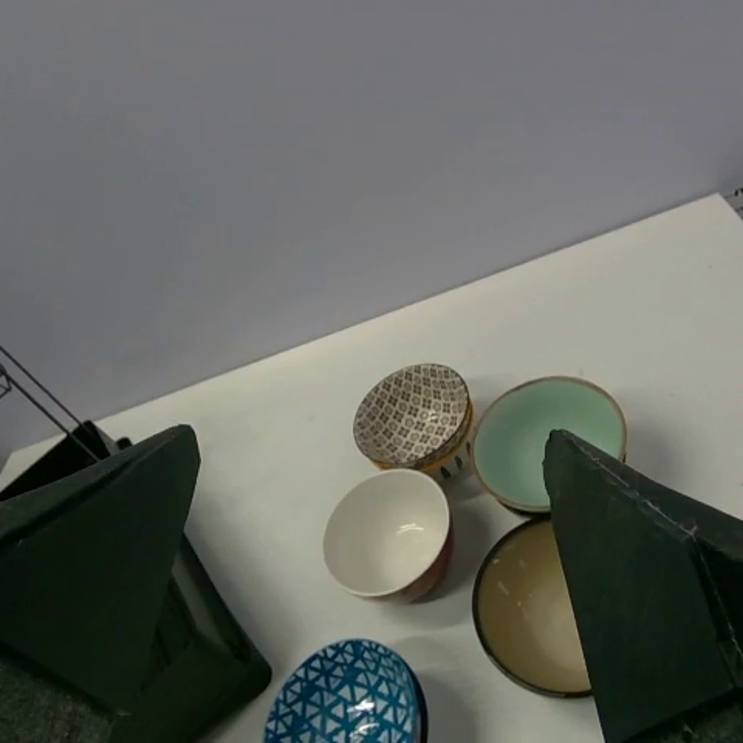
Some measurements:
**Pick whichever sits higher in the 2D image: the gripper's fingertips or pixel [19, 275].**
Pixel [19, 275]

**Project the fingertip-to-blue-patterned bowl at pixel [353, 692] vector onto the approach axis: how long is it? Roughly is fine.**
2 centimetres

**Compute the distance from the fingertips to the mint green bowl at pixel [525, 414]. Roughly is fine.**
38 centimetres

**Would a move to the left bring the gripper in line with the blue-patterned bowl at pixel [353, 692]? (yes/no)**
Yes

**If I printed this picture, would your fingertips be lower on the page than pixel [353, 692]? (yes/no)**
No

